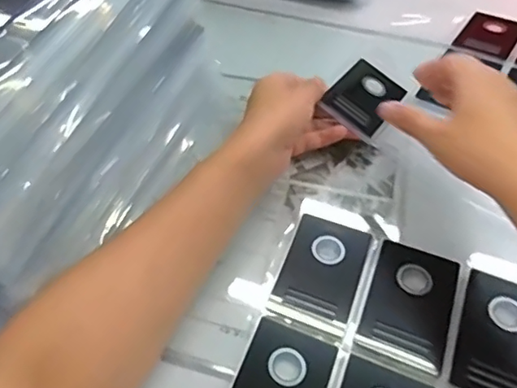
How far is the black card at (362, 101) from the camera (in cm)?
50.0
